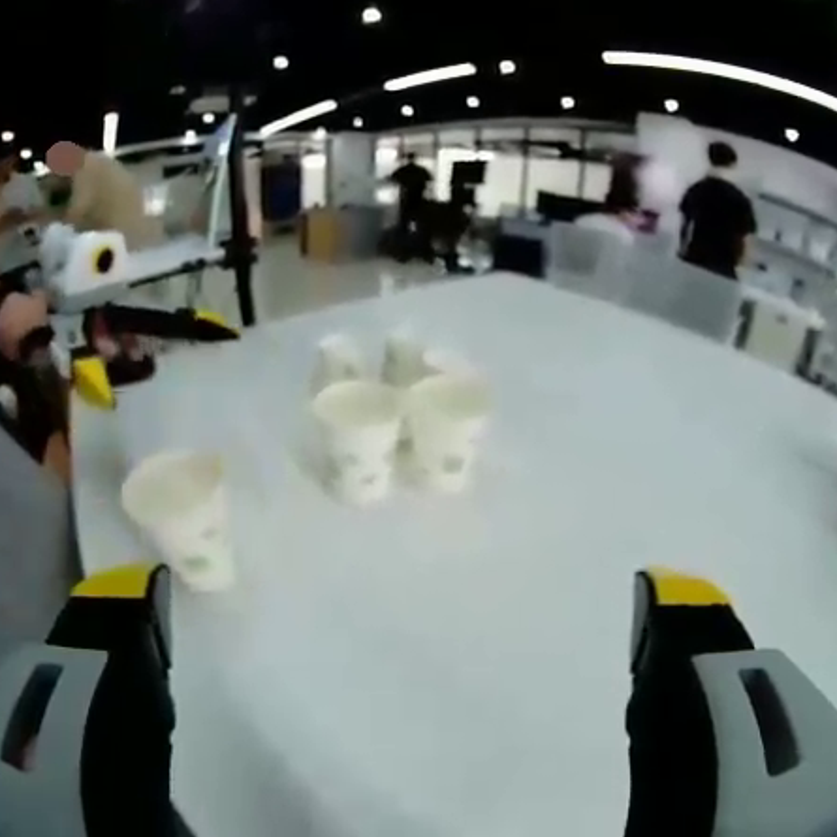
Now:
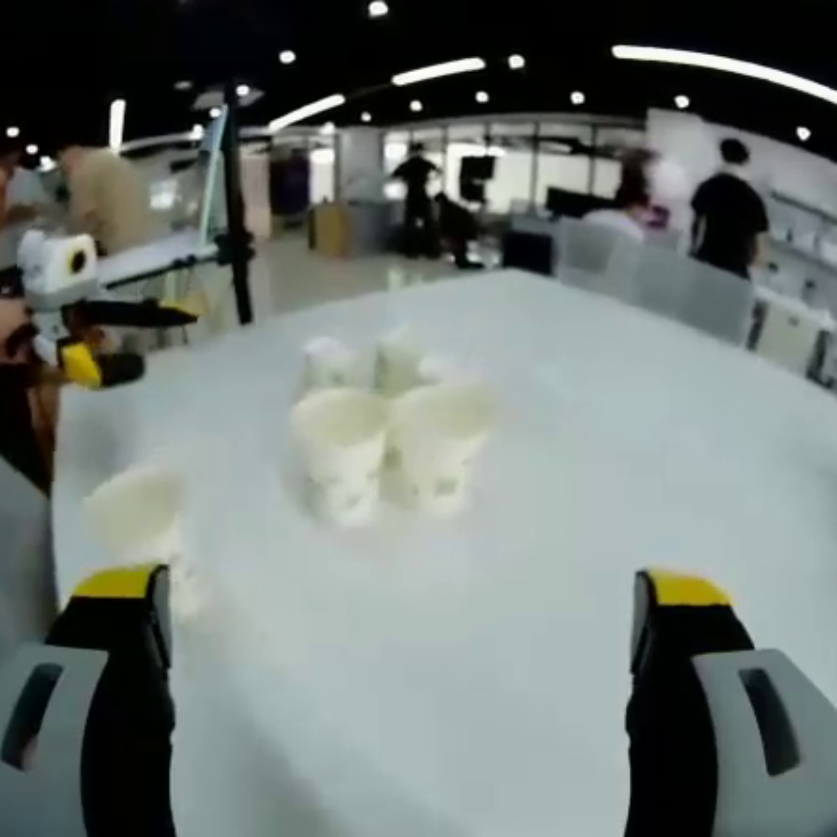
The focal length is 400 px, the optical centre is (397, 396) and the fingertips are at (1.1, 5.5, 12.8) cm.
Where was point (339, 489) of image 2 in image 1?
[356, 471]
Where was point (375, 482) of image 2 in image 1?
[389, 464]
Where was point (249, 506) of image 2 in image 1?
[270, 489]
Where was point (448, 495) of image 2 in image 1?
[456, 474]
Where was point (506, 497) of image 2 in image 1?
[507, 480]
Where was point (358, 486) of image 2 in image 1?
[374, 467]
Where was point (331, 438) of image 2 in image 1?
[349, 423]
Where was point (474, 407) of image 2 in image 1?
[477, 398]
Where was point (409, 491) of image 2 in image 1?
[420, 472]
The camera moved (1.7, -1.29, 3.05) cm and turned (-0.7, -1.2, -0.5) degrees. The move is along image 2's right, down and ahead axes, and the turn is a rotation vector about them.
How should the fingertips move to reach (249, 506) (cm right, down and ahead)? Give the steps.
In image 1: (270, 489)
Lens distortion: too large to triangulate
Depth by eye ≈ 31.1 cm
Right of the camera ≈ -12.5 cm
Down from the camera ≈ 9.3 cm
From the fingertips = (right, down, depth) − fingertips = (-12.5, 9.3, 31.1) − (1.1, 5.5, 12.8) = (-13.6, 3.8, 18.3) cm
Between the fingers? no
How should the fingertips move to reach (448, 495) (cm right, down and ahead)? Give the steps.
In image 1: (456, 474)
Lens distortion: small
Corrected for the turn = (456, 474) rotated by (0.7, 1.2, 0.5) degrees = (464, 470)
Parallax in y = 470 − 495 = -25 px
Pixels from centre = 470 − 396 = 74 px
Depth = (focal length × move down − pixels from centre × move ahead) / parallax = (400 × (-1.29) − 74 × 3.05) / (-25) = (-516 − 225.7) / (-25) = -741.7 / (-25) = 29.7 cm
Right of the camera ≈ 3.9 cm
Down from the camera ≈ 7.6 cm
From the fingertips = (right, down, depth) − fingertips = (3.9, 7.6, 29.7) − (1.1, 5.5, 12.8) = (2.8, 2.1, 16.9) cm
Between the fingers? no
